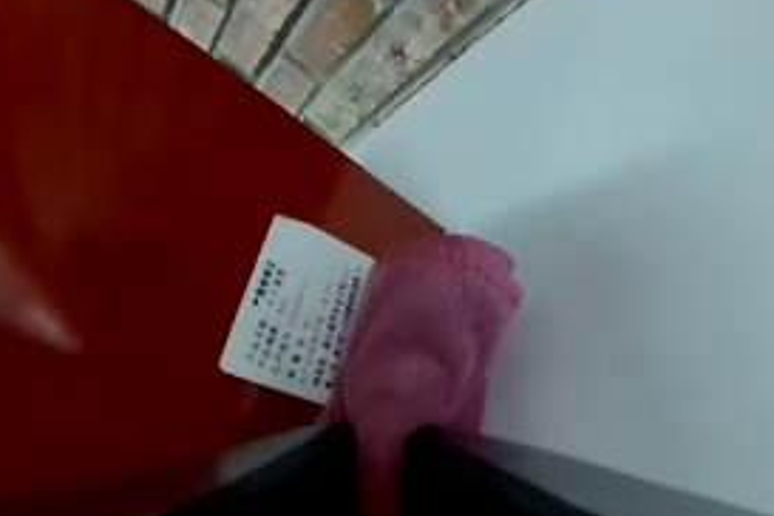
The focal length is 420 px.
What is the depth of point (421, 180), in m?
0.320
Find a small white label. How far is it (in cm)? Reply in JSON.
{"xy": [290, 313], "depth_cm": 12.1}
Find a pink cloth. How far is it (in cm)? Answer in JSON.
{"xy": [421, 318], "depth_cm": 10.6}
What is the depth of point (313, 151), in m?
0.146
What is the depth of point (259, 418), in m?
0.106
